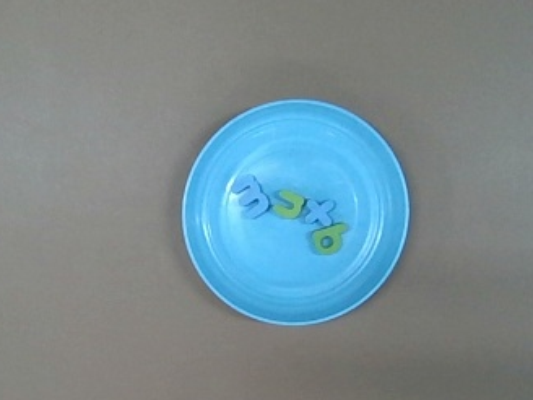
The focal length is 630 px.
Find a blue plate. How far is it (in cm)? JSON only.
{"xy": [294, 205], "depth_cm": 57.3}
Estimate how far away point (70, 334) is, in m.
0.62
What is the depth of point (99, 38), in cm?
57.9
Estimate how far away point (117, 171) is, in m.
0.59
